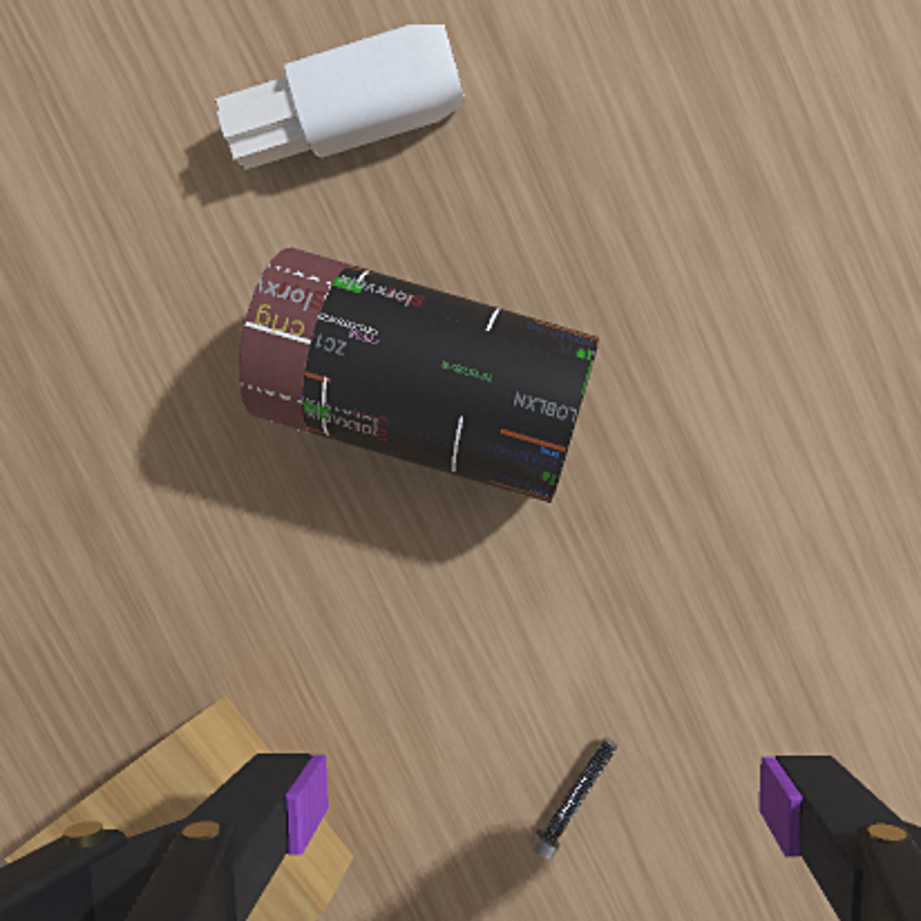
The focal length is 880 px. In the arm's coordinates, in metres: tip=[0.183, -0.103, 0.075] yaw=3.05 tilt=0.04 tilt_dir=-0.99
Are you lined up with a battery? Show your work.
Battery: pixel (414, 372)
Going straight down, the gripper lands at: (548, 702)
Error right in the picture ≈ -0.022 m
Error up in the picture ≈ 0.069 m
Picture right, in the arm's axes = (cos(yaw), sin(yaw)) = (cos(3.05), sin(3.05)) = (-0.996, 0.091)
Picture up, in the arm's axes = (-sin(yaw), cos(yaw)) = (-0.091, -0.996)
Move = error right × picture right + error up × picture up = -0.022 × (-0.996, 0.091) + 0.069 × (-0.091, -0.996) = (0.016, -0.071) m
New position = tip + move = (0.183, -0.103) + (0.016, -0.071) = (0.199, -0.174) m
Length of the move = √(0.016² + (-0.071)²) = 0.073 m
Lined up (within 0.02 m)? 0.073 ≥ 0.02, so no
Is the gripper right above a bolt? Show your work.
Bolt: pixel (573, 801)
Going straight down, the gripper lands at: (548, 702)
Error right in the picture ≈ 0.006 m
Error up in the picture ≈ -0.021 m
Picture right, in the arm's axes = (cos(yaw), sin(yaw)) = (cos(3.05), sin(3.05)) = (-0.996, 0.091)
Picture up, in the arm's axes = (-sin(yaw), cos(yaw)) = (-0.091, -0.996)
Move = error right × picture right + error up × picture up = 0.006 × (-0.996, 0.091) + (-0.021) × (-0.091, -0.996) = (-0.004, 0.021) m
New position = tip + move = (0.183, -0.103) + (-0.004, 0.021) = (0.179, -0.082) m
Length of the move = √((-0.004)² + 0.021²) = 0.021 m
Lined up (within 0.02 m)? 0.021 ≥ 0.02, so no
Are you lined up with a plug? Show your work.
Plug: pixel (345, 97)
Going straight down, the gripper lands at: (548, 702)
Error right in the picture ≈ -0.038 m
Error up in the picture ≈ 0.123 m
Picture right, in the arm's axes = (cos(yaw), sin(yaw)) = (cos(3.05), sin(3.05)) = (-0.996, 0.091)
Picture up, in the arm's axes = (-sin(yaw), cos(yaw)) = (-0.091, -0.996)
Move = error right × picture right + error up × picture up = -0.038 × (-0.996, 0.091) + 0.123 × (-0.091, -0.996) = (0.027, -0.126) m
New position = tip + move = (0.183, -0.103) + (0.027, -0.126) = (0.210, -0.229) m
Length of the move = √(0.027² + (-0.126)²) = 0.129 m
Lined up (within 0.02 m)? 0.129 ≥ 0.02, so no
